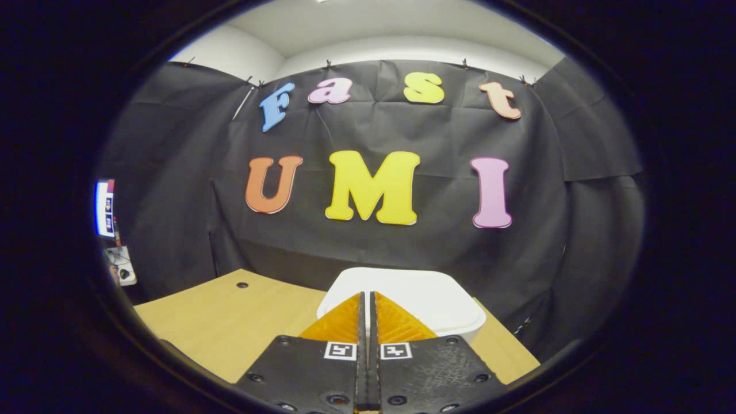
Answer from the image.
(1) Looking at this photo, what's the depth of pixel x=418, y=87? No need to be exact.
Solution: 64 cm.
(2) Looking at this photo, what's the depth of pixel x=493, y=242? No need to be exact.
Solution: 57 cm.
(3) Looking at this photo, what's the depth of pixel x=314, y=118? No need to be exact.
Solution: 72 cm.
(4) Looking at this photo, what's the depth of pixel x=352, y=130? No need to be exact.
Solution: 68 cm.
(5) Looking at this photo, what's the depth of pixel x=441, y=341? No need to be exact.
Solution: 7 cm.
(6) Looking at this photo, what's the depth of pixel x=516, y=154? No need to be exact.
Solution: 53 cm.
(7) Report the depth value at pixel x=457, y=115. No need to be exact.
Solution: 61 cm.
